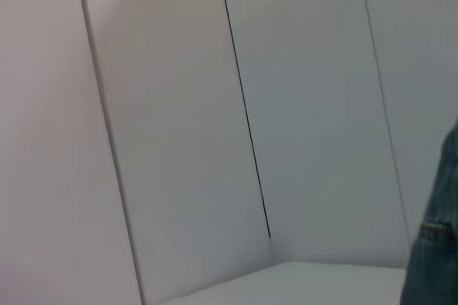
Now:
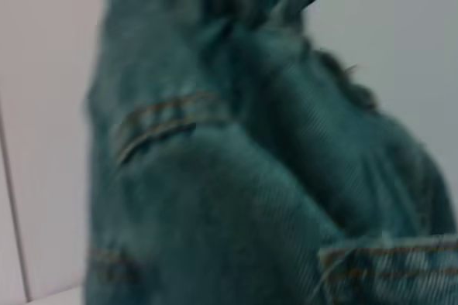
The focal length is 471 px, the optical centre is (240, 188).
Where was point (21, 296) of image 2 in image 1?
[137, 304]
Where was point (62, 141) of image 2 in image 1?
[166, 161]
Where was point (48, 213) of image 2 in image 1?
[157, 228]
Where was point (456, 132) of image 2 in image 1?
out of view
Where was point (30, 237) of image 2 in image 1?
[143, 250]
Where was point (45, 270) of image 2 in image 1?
[156, 281]
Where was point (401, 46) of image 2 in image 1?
out of view
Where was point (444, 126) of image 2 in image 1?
out of view
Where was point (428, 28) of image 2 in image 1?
out of view
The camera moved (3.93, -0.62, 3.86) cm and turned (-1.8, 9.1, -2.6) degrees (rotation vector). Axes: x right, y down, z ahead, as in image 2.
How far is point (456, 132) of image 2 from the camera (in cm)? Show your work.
Match in image 1: out of view, so can't triangulate
Depth by eye ≈ 72.0 cm
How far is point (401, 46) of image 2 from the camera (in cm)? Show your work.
Match in image 1: out of view, so can't triangulate
Depth by eye ≈ 76.2 cm
